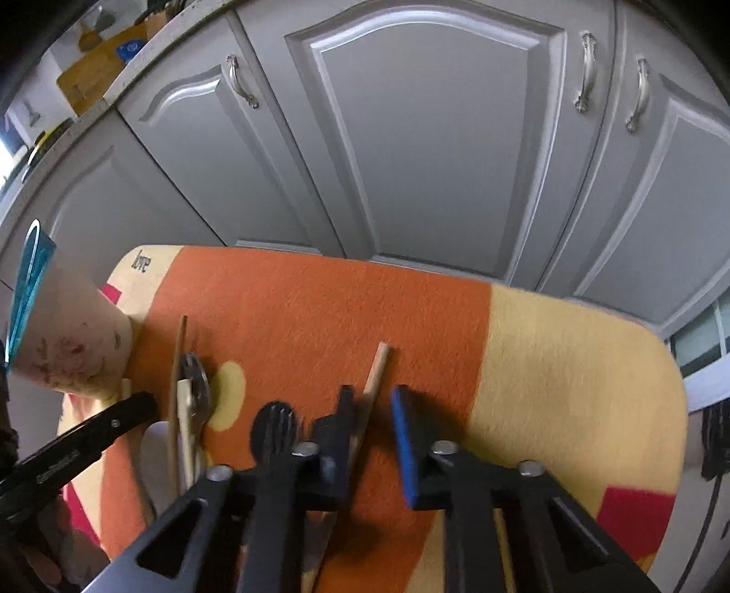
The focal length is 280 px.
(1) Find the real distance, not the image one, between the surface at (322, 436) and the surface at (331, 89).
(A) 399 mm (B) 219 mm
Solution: (A)
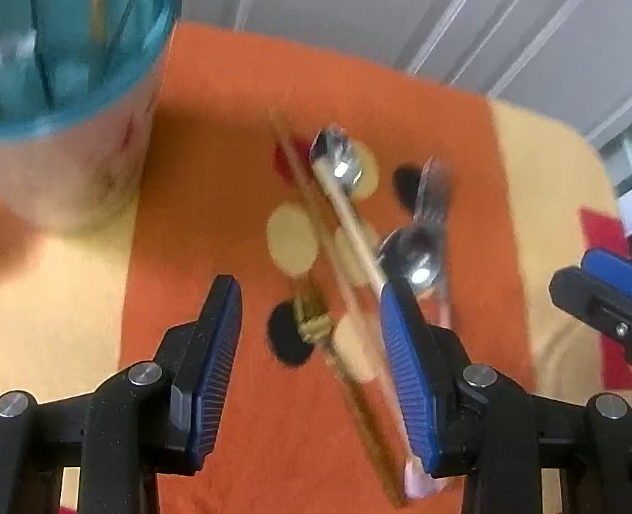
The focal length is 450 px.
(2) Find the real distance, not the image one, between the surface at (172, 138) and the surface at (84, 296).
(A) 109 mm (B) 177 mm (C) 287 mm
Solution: (A)
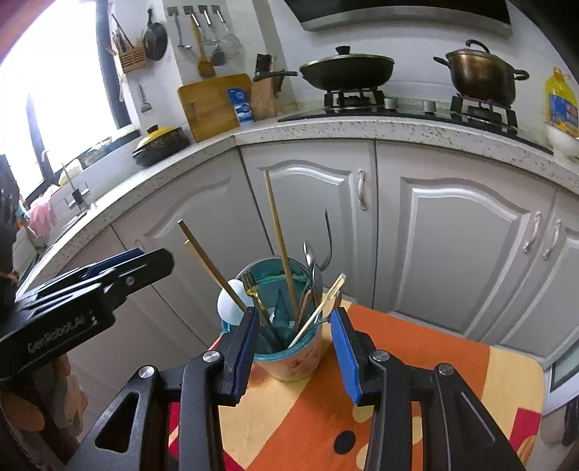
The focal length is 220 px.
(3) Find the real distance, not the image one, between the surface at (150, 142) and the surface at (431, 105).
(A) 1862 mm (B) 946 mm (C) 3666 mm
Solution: (B)
